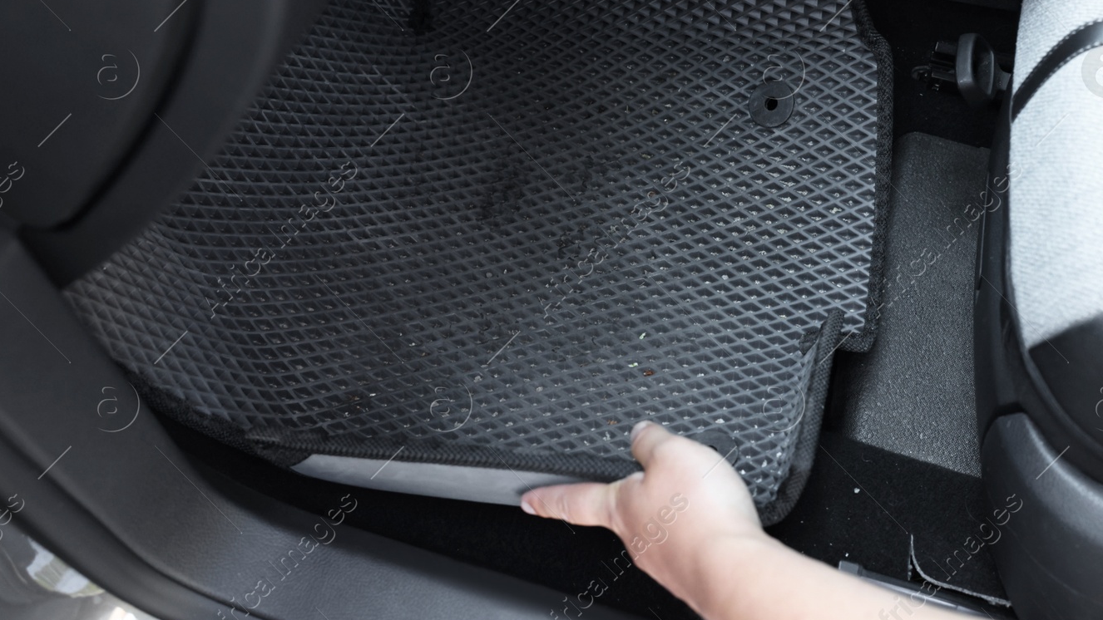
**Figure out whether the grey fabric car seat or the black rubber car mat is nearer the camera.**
The grey fabric car seat

